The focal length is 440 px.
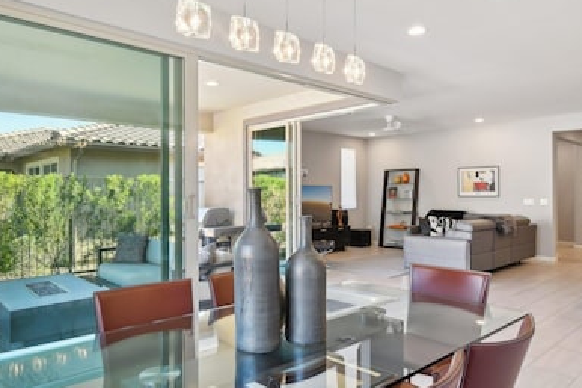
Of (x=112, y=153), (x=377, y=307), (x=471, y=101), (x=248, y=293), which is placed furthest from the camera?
(x=471, y=101)

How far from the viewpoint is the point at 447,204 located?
9.65 metres

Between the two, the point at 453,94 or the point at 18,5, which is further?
the point at 453,94

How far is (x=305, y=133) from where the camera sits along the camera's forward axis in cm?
956

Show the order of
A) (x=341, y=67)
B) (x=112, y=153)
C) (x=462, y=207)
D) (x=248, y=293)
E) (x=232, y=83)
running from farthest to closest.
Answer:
(x=462, y=207) → (x=232, y=83) → (x=341, y=67) → (x=112, y=153) → (x=248, y=293)

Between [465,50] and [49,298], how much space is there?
4178mm

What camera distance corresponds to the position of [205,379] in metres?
1.44

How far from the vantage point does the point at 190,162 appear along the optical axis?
10.5ft

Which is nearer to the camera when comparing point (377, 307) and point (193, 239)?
point (377, 307)

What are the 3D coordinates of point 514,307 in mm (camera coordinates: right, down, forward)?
(2432, 1237, 4801)

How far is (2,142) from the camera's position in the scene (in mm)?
2459

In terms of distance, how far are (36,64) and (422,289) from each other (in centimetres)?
264

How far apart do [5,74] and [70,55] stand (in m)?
0.40

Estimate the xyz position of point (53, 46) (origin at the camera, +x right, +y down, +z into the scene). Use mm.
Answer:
(-1459, -903, 2650)

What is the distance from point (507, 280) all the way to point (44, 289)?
601 centimetres

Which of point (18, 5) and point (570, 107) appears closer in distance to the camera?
point (18, 5)

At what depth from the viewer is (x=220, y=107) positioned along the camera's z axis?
23.4ft

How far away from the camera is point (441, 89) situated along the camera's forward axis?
235 inches

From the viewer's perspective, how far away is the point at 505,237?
712 cm

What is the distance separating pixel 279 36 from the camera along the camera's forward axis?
2.04 metres

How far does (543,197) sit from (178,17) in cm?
823

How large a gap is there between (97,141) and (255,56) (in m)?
1.47

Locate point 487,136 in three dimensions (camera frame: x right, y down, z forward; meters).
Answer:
(3.99, -1.16, 9.04)
